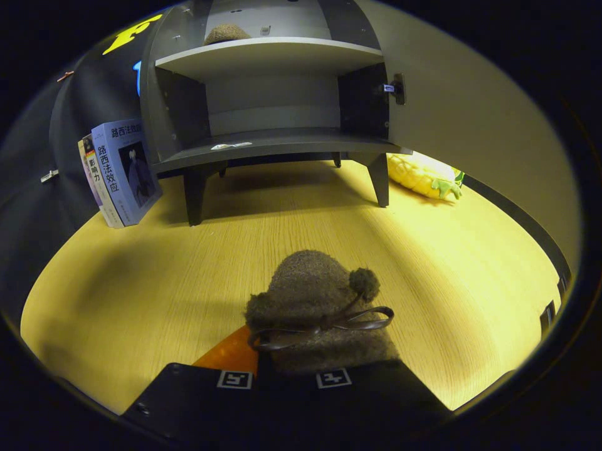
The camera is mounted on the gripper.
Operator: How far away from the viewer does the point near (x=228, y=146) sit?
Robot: 252 millimeters
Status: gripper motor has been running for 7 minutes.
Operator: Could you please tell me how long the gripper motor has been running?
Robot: The gripper motor has been running for 7 minutes.
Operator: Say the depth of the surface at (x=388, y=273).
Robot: 217 millimeters
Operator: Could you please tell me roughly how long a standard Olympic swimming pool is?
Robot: A standard Olympic swimming pool is 50 metres long.
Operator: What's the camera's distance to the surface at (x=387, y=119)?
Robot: 254 millimeters
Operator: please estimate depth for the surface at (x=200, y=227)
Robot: 300 millimeters
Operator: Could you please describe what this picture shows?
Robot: A gripper holds a fuzzy brown item with a thin bow over a yellowish wood-grain surface, facing a small open grey cabinet on legs, with books on the left and a yellow object with some green on the right.
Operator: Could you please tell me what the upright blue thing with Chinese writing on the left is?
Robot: It is a book.
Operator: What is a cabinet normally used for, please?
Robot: Storing things.
